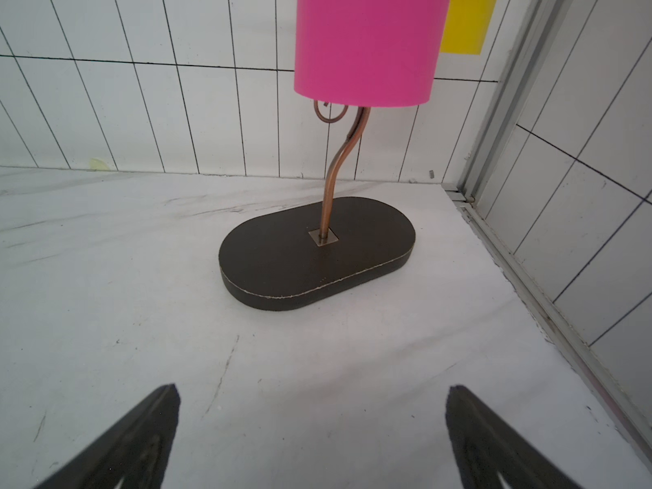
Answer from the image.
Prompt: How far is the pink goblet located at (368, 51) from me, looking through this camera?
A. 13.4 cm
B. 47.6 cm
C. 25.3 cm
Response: A

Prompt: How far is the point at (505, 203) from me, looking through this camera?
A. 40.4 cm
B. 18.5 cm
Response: A

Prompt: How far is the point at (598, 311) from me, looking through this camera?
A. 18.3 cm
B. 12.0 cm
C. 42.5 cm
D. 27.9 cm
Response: D

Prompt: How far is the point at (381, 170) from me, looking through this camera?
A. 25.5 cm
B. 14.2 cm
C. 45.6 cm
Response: C

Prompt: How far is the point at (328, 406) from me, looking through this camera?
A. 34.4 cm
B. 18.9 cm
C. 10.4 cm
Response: B

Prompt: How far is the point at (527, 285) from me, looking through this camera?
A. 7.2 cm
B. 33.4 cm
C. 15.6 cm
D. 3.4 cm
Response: B

